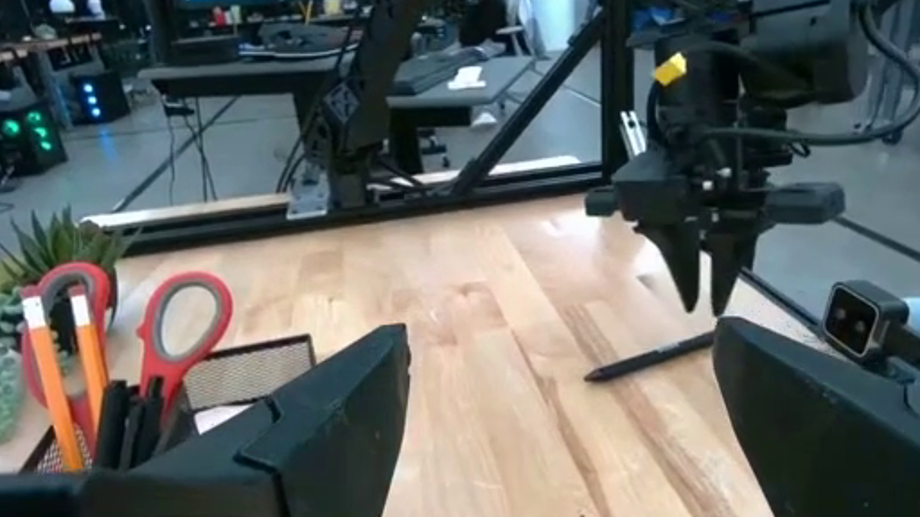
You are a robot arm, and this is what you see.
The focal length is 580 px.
Would the lens need a shorter focus distance for the black pen seen at (x=663, y=354) than for the red-handled scissors seen at (x=164, y=365)?
No

Is the sign of range_to(the red-handled scissors seen at (x=164, y=365)) minus range_to(the black pen seen at (x=663, y=354)) positive or negative?
Negative

Would packing the red-handled scissors seen at (x=164, y=365) away shrink the tally of items right of the gripper in the camera's view?
No

Gripper shoves the red-handled scissors seen at (x=164, y=365) sideways, camera view: which way does it go, right or left?
Left

